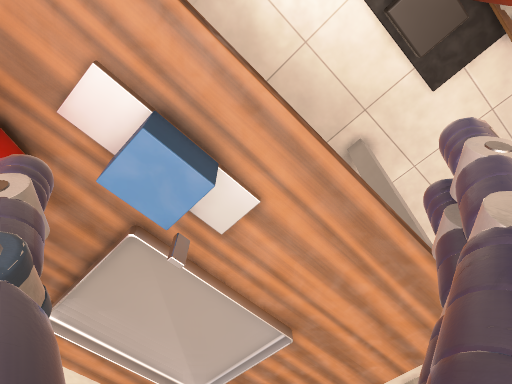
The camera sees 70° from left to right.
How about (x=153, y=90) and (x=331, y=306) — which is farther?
(x=331, y=306)

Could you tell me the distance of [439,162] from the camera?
1311mm

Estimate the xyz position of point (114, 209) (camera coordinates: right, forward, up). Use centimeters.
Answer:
(-19.8, 51.1, -2.5)

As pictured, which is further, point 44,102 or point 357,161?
point 357,161

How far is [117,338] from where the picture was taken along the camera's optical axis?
652 millimetres

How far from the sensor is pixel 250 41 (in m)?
1.09

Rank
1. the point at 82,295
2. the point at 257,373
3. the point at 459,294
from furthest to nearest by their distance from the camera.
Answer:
the point at 257,373, the point at 82,295, the point at 459,294

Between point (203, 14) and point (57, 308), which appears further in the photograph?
point (203, 14)

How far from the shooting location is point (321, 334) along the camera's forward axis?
659 millimetres

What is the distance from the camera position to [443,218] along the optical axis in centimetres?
11.3

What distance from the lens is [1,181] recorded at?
10.5 cm

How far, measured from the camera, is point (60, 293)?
0.60m

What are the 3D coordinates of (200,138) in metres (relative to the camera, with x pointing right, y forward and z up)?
(-0.069, 0.456, 0.067)

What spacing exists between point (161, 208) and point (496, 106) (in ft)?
4.04

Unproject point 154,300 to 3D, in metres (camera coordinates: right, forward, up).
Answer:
(-0.168, 0.602, -0.179)

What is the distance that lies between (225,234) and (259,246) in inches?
2.18

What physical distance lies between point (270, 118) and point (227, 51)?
0.09m

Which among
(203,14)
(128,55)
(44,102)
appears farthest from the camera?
(203,14)

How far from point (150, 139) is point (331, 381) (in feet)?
2.04

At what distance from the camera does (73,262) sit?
1.843 feet

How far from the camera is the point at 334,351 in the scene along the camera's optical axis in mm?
685

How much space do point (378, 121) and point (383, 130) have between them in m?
0.04

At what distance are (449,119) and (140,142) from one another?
1.16 m
